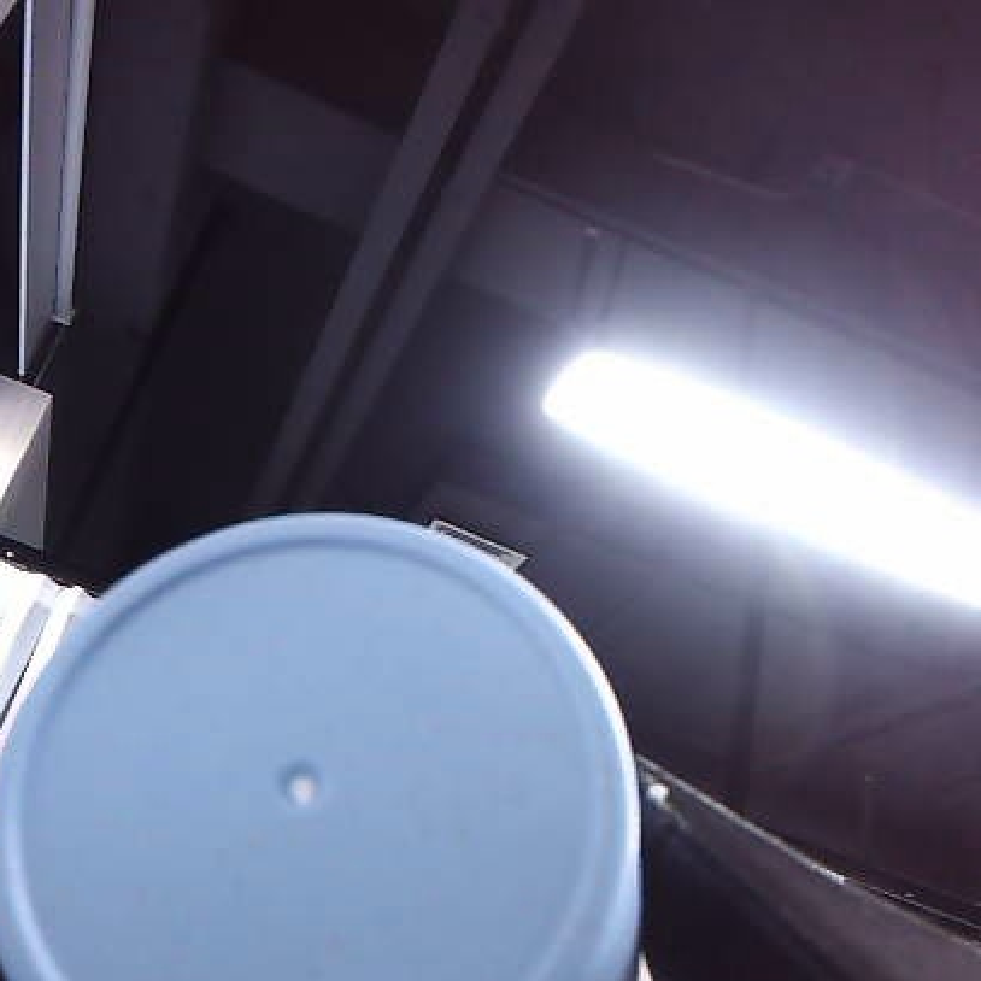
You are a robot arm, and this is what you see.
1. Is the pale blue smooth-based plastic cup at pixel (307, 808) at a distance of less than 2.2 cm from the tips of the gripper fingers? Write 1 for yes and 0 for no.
0
